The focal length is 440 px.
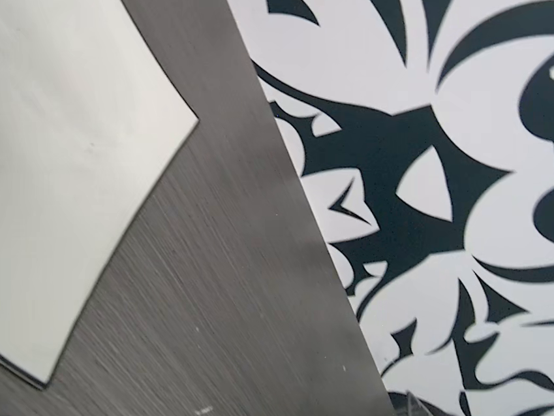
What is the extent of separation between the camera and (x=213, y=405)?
0.35 m

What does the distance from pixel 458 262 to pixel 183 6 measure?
0.53m

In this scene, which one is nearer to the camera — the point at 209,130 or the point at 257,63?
the point at 209,130

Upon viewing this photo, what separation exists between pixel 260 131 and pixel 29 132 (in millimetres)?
317

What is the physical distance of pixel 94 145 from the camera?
25.5 centimetres

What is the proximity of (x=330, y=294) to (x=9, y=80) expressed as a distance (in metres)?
0.53

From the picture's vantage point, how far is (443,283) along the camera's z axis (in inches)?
28.62

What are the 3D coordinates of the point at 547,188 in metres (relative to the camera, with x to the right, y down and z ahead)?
(0.328, -0.024, 0.597)

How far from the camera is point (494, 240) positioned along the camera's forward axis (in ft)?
2.17

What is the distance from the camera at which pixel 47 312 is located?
20.2cm

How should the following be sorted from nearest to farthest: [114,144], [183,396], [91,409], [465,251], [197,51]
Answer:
[91,409], [114,144], [183,396], [197,51], [465,251]

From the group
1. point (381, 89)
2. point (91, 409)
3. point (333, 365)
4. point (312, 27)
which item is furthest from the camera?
point (333, 365)

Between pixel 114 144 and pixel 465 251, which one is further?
pixel 465 251

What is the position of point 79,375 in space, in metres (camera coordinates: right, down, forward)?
(-0.112, 0.088, 0.237)

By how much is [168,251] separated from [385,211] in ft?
1.35

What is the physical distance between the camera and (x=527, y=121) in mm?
549

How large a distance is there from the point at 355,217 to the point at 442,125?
17.4cm

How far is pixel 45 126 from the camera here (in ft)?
0.74

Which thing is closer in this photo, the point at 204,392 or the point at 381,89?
the point at 204,392

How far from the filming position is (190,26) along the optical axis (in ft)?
1.30

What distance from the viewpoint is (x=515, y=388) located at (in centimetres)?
84.4

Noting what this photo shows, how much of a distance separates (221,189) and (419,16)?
285 millimetres

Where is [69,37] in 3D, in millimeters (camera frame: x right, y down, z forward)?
(-126, -96, 246)
